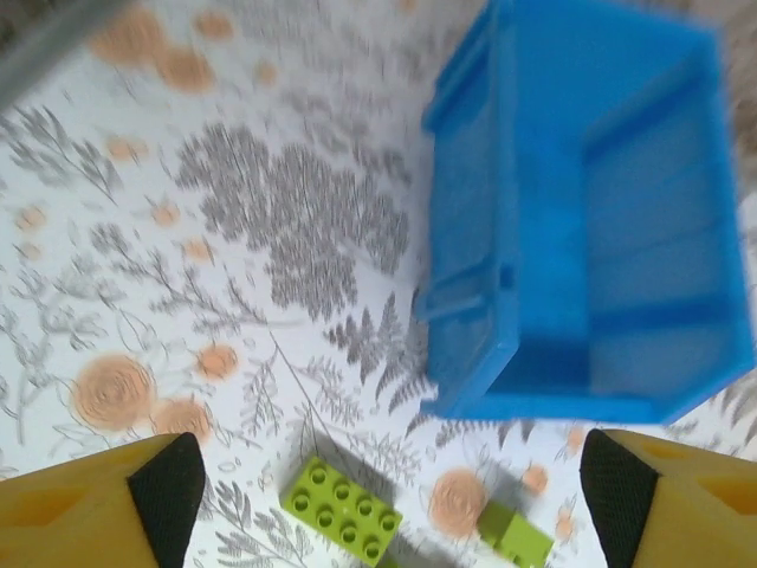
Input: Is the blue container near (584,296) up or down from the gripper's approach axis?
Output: down
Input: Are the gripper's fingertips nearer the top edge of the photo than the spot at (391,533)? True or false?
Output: True.
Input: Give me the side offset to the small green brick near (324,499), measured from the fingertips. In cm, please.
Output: 3.4 to the left
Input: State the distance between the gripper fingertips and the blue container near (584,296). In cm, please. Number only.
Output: 29.6
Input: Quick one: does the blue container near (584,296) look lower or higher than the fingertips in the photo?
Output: Higher.
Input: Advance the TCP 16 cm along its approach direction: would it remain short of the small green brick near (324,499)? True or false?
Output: False.
